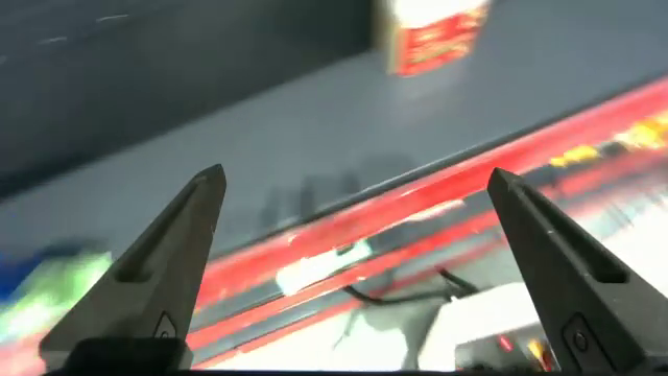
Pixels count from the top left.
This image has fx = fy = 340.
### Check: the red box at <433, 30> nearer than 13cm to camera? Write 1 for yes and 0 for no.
0

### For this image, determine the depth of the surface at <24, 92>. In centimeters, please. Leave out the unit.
37

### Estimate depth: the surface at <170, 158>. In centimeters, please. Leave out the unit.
32

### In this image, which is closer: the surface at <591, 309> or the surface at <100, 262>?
surface at <591, 309>

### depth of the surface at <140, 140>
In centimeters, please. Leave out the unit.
33

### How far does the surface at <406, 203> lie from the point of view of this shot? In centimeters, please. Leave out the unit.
31

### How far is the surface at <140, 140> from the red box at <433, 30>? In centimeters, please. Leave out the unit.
29

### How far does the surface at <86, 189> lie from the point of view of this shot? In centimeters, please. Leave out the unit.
32

